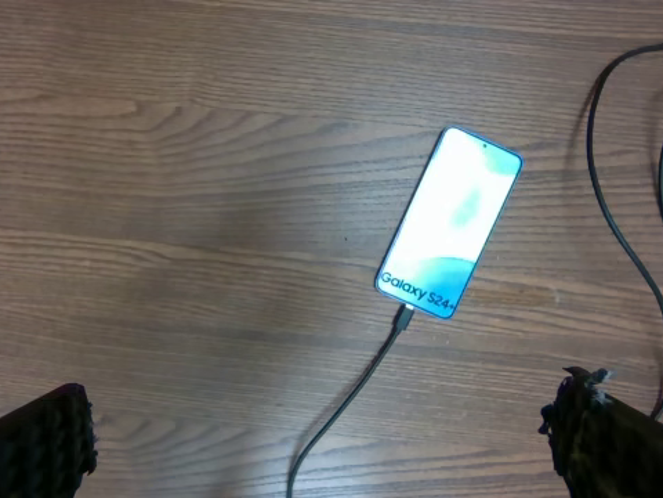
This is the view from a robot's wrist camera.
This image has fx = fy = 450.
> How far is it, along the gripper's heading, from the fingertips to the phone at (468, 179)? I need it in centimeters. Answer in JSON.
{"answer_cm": 30.7}
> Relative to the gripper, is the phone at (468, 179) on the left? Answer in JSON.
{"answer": false}
